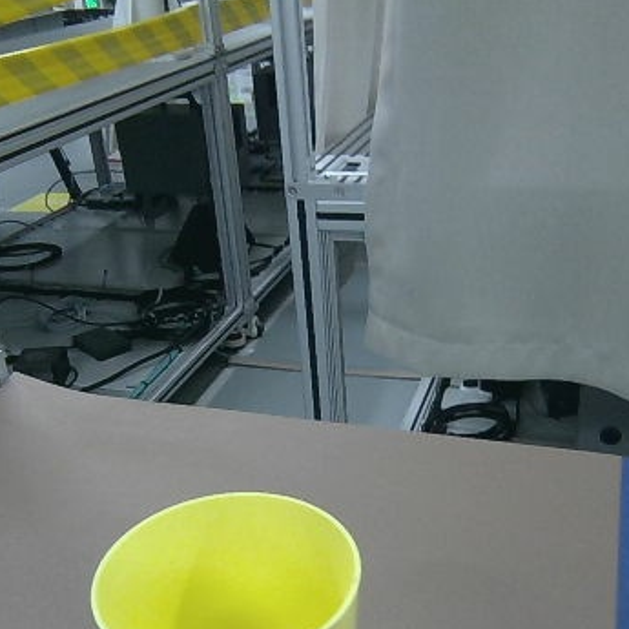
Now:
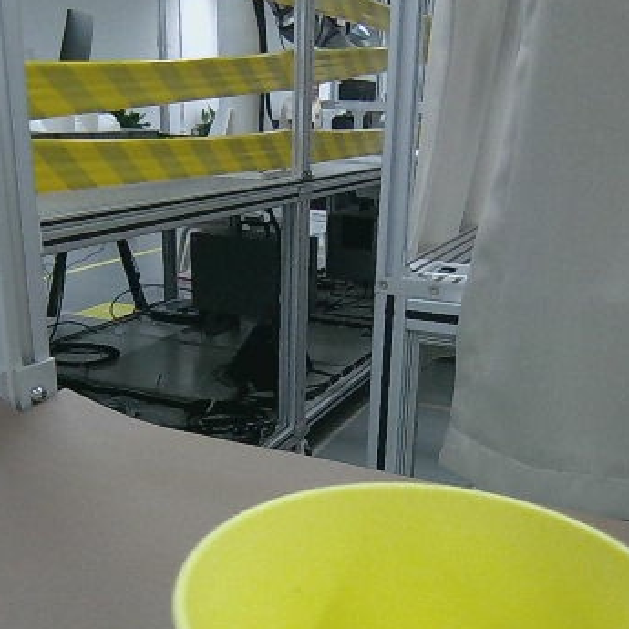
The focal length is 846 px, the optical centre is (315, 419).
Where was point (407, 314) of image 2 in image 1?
[318, 216]
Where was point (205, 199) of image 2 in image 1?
[120, 95]
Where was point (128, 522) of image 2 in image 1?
[79, 485]
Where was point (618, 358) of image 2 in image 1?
[508, 238]
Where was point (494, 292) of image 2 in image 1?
[392, 190]
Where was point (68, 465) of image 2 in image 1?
[27, 441]
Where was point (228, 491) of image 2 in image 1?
[153, 448]
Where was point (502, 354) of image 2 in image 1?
[405, 246]
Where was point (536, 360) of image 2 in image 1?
[436, 248]
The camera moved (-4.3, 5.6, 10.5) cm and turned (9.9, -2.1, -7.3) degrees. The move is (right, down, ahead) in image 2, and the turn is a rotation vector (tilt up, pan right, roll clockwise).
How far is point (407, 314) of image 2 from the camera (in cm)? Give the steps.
In image 1: (318, 216)
Lens distortion: small
Without the rotation = (318, 216) rotated by (-9.9, 2.1, 7.3) degrees = (365, 369)
Parallax in y = 369 - 314 = 55 px
Pixels from centre = 369 - 419 = -50 px
Depth = (focal length × move down - pixels from centre × move ahead) / parallax = (846 × 5.6 - (-50) × 10.5) / 55 = (4737.6 - (-525)) / 55 = 5262.6 / 55 = 95.7 cm
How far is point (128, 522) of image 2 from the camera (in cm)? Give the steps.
In image 1: (79, 485)
Lens distortion: small
Without the rotation = (79, 485) rotated by (-9.9, 2.1, 7.3) degrees = (91, 604)
Parallax in y = 604 - 522 = 82 px
Pixels from centre = 604 - 419 = 185 px
Depth = (focal length × move down - pixels from centre × move ahead) / parallax = (846 × 5.6 - 185 × 10.5) / 82 = (4737.6 - 1942.5) / 82 = 2795.1 / 82 = 34.1 cm
